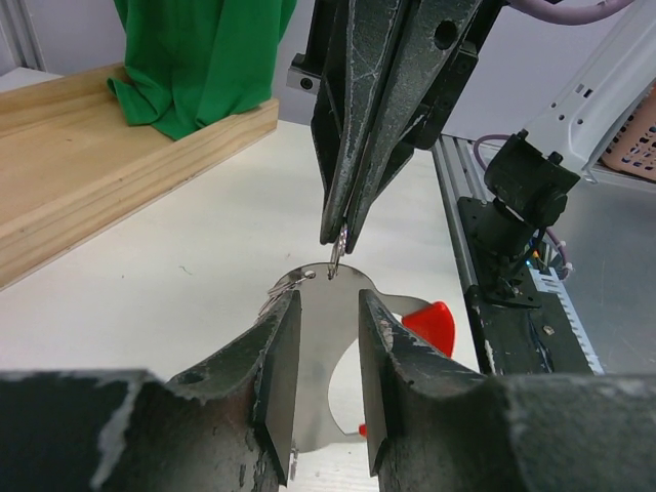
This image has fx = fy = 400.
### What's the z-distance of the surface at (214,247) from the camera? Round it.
17 inches

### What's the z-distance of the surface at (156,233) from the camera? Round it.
17 inches

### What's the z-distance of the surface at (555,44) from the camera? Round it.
25 inches

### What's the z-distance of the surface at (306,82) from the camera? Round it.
7 inches

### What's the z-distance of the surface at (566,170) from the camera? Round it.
16 inches

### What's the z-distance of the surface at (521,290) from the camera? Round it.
19 inches

